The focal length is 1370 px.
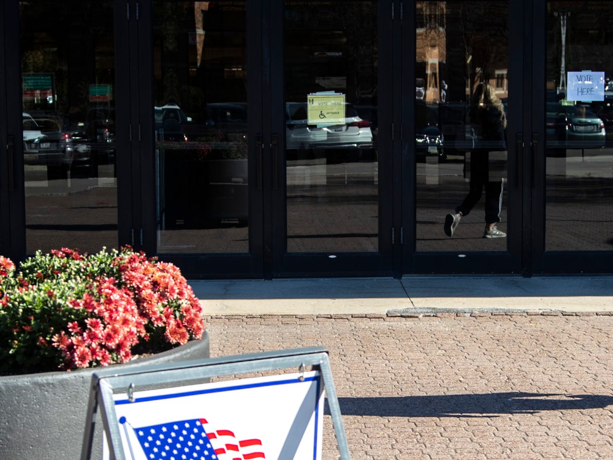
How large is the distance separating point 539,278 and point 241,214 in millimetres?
2790

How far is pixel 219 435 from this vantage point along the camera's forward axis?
3897 millimetres

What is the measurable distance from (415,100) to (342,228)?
1341mm

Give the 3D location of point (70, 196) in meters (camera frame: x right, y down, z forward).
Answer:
(-2.12, -0.29, 12.60)

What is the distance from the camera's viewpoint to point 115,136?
493 inches

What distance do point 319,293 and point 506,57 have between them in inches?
108

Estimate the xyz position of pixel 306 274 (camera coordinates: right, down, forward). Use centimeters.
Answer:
(0, 41, 1266)

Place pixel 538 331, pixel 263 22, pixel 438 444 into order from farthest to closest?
pixel 263 22, pixel 538 331, pixel 438 444

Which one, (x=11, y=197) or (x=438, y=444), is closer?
(x=438, y=444)

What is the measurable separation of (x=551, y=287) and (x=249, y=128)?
3053mm

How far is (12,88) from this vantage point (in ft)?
40.9

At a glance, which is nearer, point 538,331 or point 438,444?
point 438,444

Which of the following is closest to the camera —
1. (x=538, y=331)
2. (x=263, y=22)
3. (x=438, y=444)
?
(x=438, y=444)

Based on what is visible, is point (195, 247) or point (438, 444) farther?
point (195, 247)

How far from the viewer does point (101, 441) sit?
4054 mm

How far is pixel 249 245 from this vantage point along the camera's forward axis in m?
12.6

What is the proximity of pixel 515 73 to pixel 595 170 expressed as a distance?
116 cm

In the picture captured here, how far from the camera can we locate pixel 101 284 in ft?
15.7

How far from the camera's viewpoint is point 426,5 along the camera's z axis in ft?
40.7

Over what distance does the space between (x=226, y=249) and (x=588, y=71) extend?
3.68m

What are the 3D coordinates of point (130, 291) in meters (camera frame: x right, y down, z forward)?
(-0.63, 0.22, 5.00)

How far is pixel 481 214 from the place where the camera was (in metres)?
12.6

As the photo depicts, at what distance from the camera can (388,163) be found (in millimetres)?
12528
